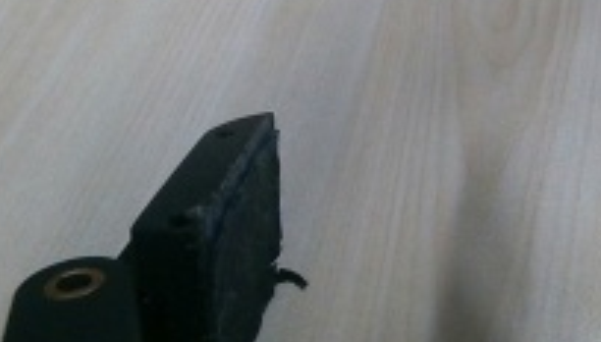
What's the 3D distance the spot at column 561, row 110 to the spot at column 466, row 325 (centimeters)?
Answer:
The distance is about 6.6 centimeters.
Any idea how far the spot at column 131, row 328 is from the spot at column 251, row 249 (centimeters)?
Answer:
About 2.7 centimeters.
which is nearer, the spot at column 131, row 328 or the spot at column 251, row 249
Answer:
The spot at column 131, row 328 is closer.
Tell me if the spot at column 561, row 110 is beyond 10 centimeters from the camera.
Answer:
yes
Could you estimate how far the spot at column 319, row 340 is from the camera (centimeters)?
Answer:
That's 14.1 centimeters.
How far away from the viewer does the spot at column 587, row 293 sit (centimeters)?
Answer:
I'd say 14.0 centimeters.
